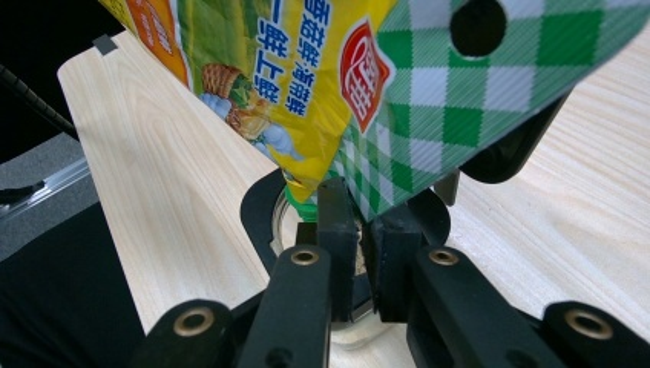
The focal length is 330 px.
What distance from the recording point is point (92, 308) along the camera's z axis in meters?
0.33

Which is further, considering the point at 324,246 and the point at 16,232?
the point at 16,232

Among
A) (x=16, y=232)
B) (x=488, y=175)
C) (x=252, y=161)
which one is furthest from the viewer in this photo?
(x=16, y=232)

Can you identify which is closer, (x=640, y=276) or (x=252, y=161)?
(x=640, y=276)

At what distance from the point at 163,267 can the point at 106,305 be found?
15.6 cm

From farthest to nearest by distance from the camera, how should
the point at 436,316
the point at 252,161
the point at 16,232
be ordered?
the point at 16,232 → the point at 252,161 → the point at 436,316

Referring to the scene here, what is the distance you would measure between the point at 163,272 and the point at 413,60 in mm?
226

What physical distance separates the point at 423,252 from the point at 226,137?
0.25 metres

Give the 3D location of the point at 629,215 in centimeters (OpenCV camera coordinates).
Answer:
(18.2, 1.8, 19.6)

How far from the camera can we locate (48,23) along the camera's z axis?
922 mm

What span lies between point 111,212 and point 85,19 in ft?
3.31

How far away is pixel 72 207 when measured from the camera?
112.5 cm

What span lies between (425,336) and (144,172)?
0.28 m

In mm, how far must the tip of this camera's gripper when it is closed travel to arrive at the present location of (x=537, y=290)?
140

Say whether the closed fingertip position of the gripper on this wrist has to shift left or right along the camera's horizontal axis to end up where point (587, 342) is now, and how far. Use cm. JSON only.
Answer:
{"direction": "right", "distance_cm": 3.3}

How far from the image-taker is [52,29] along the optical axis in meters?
0.94

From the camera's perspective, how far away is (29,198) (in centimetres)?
117.5

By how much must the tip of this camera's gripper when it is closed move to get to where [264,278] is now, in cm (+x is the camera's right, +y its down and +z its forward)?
(-4.7, 5.2, 10.3)

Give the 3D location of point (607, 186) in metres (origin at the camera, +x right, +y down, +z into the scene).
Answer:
(0.179, 0.001, 0.208)

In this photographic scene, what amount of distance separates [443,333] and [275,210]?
0.09 m

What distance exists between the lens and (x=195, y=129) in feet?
1.00

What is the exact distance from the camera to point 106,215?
0.27m

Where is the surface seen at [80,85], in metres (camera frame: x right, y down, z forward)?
(-0.283, -0.116, 0.384)

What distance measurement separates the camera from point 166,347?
5.2 cm

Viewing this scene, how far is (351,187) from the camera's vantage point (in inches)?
3.75

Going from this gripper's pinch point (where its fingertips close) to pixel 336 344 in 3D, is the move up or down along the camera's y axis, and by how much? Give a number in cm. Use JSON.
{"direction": "down", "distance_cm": 8.2}

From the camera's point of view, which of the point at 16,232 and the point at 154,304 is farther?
the point at 16,232
